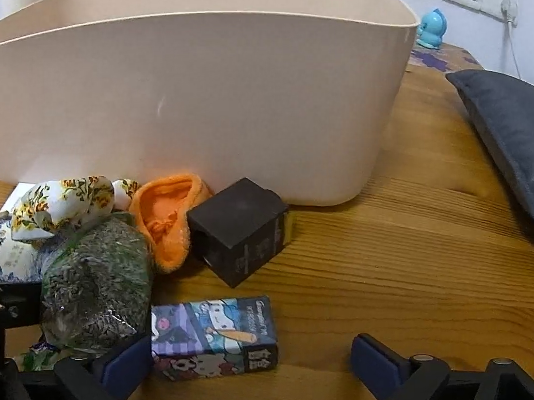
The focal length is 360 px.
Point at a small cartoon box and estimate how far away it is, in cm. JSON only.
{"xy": [211, 337], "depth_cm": 13.9}
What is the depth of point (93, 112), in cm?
15.9
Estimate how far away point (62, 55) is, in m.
0.132
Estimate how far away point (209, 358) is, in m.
0.139
